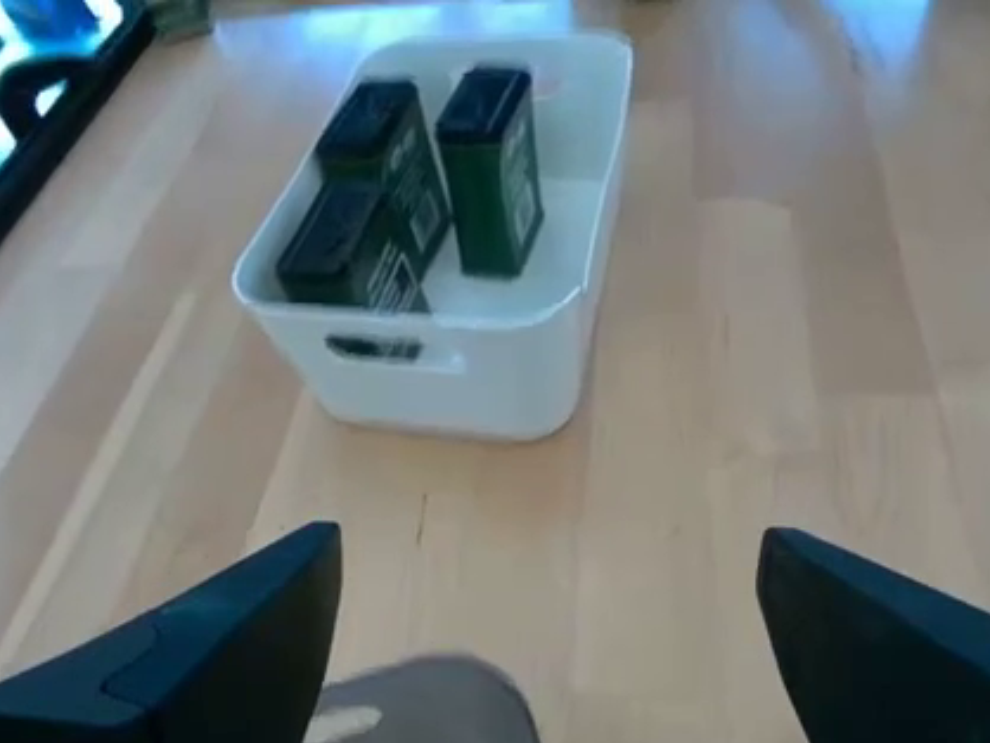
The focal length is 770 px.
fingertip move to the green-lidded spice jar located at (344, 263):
2 inches left, then 1 inch up, then 8 inches forward
